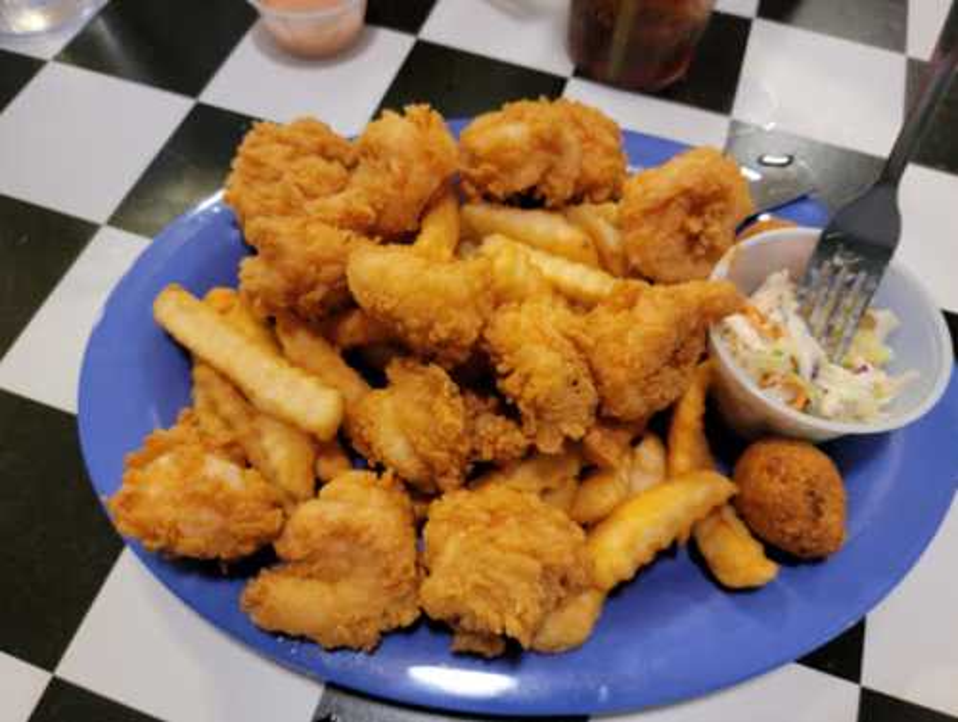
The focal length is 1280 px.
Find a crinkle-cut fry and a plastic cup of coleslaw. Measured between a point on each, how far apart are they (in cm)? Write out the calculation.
Crinkle-cut fry: pixel (250, 364), depth ~ 38.8 cm
Plastic cup of coleslaw: pixel (905, 343), depth ~ 41.5 cm
Gap across the image ~ 20.7 cm
Depth gap = 41.5 - 38.8 = 2.7 cm
Distance = sqrt(gap across the image**2 + depth gap**2) = sqrt(20.7**2 + 2.7**2) = 20.9 cm
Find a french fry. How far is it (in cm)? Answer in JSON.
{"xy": [725, 519], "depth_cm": 38.5}
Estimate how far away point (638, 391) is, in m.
0.38
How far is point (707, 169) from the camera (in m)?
0.41
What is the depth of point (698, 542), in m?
0.39
